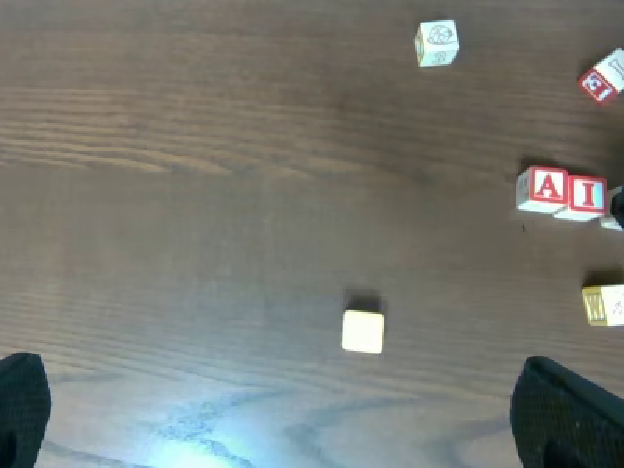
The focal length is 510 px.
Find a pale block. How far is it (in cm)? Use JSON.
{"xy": [362, 326], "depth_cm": 39.3}
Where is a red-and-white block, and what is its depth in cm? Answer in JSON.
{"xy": [543, 191], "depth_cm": 40.5}
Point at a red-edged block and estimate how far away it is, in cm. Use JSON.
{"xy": [585, 208], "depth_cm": 40.0}
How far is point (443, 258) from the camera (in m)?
0.431
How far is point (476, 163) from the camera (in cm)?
44.8
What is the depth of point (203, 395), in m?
0.420
